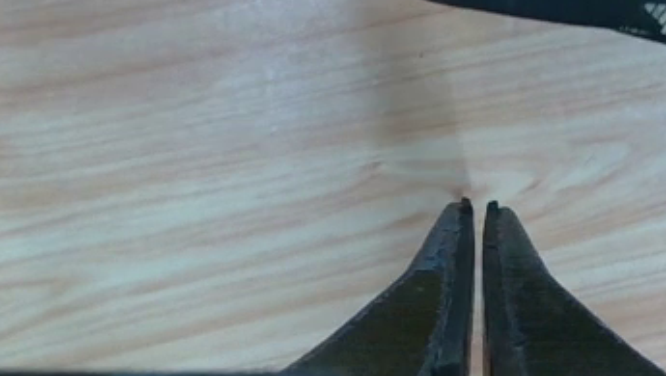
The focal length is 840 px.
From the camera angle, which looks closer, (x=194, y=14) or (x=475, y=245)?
(x=475, y=245)

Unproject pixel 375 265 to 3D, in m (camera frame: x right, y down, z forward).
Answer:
(0.009, 0.016, 0.176)

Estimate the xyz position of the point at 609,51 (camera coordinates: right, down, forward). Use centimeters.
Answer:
(5.3, -2.6, 15.4)

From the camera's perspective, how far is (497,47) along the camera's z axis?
0.514ft

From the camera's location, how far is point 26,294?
0.187m

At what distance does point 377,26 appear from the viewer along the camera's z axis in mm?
158

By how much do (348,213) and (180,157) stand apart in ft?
0.114

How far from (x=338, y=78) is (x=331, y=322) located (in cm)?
5.3

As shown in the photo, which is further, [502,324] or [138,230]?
[138,230]

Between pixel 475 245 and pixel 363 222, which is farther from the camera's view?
pixel 363 222

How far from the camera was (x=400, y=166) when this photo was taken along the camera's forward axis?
0.550 feet

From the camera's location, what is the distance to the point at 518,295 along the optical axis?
0.327ft

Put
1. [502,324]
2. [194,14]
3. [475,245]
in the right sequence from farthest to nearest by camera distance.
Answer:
[194,14] > [475,245] > [502,324]

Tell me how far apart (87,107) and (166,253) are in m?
0.033

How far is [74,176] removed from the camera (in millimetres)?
176

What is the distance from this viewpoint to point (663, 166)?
0.528 ft

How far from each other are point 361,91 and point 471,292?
0.064 m

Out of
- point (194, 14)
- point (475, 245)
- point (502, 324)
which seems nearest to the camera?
point (502, 324)

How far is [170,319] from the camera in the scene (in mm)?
185

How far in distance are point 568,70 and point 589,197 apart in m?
0.027

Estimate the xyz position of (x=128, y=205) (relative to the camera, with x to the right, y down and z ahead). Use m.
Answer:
(-0.040, 0.003, 0.177)

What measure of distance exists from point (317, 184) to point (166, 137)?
0.030 metres

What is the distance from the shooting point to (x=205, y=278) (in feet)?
0.594
